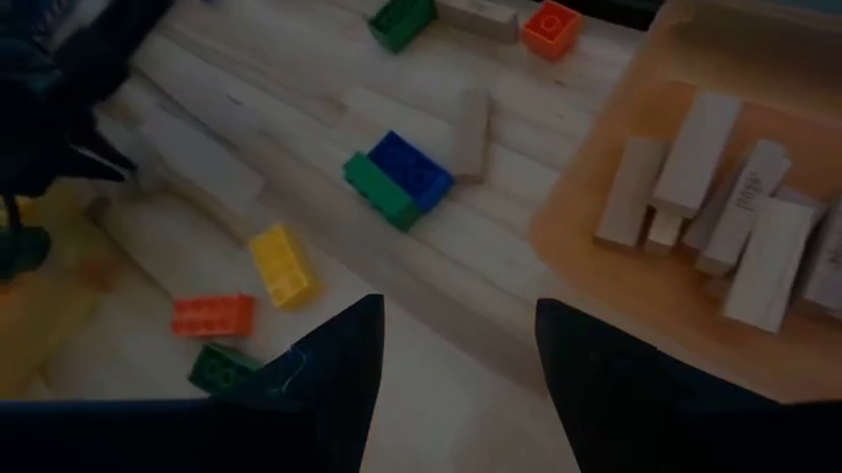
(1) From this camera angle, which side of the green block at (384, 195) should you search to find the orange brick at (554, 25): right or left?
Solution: right
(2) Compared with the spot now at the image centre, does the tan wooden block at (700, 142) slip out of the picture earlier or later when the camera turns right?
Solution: later
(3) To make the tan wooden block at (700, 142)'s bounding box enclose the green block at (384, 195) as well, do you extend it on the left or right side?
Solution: left
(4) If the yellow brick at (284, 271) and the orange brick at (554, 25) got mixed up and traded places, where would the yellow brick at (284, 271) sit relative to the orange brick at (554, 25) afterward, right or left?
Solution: right
